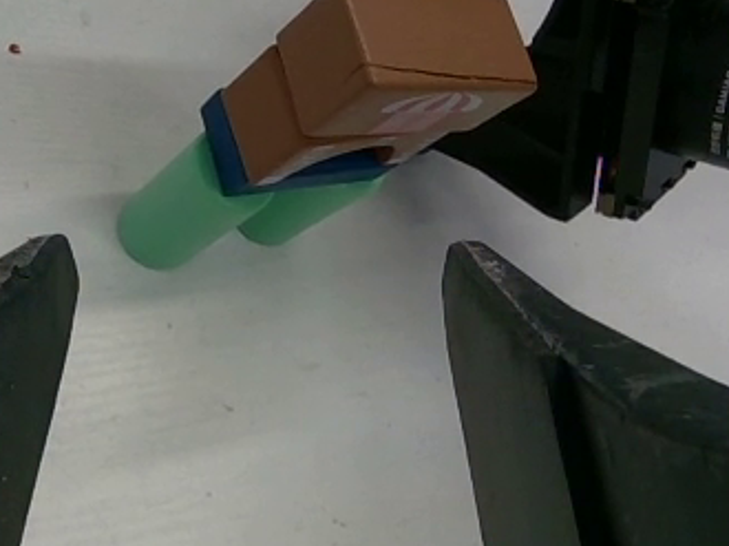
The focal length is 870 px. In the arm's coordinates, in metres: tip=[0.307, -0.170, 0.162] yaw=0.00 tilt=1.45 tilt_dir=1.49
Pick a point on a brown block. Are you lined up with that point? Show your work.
Brown block: at (383, 58)
Going straight down, the gripper lands at: (3, 430)
Offset right in the picture ~ 0.036 m
Offset up in the picture ~ 0.062 m
Picture right, in the arm's axes = (cos(yaw), sin(yaw)) = (cos(0.00), sin(0.00)) = (1.000, 0.000)
Picture up, in the arm's axes = (-sin(yaw), cos(yaw)) = (0.000, 1.000)
Move = offset right * picture right + offset up * picture up = 0.036 * (1.000, 0.000) + 0.062 * (0.000, 1.000) = (0.036, 0.062) m
New position = tip + move = (0.307, -0.170) + (0.036, 0.062) = (0.343, -0.108) m
Length of the move = sqrt(0.036**2 + 0.062**2) = 0.072 m
Lined up (within 0.02 m)? 0.072 >= 0.02, so no
